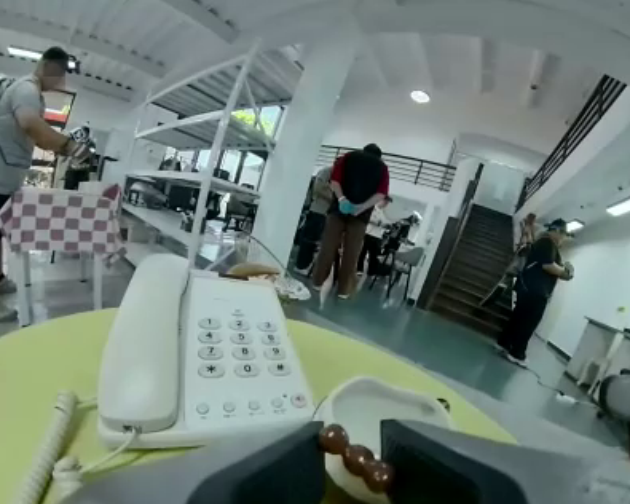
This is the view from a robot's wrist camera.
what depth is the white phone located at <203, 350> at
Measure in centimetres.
17.3 cm

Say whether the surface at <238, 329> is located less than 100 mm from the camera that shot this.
no

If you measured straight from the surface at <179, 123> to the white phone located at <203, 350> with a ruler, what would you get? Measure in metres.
2.198 m

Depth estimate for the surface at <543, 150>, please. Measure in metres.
4.021 m

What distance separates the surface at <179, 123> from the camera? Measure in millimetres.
1776 mm

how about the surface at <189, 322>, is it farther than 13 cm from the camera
yes

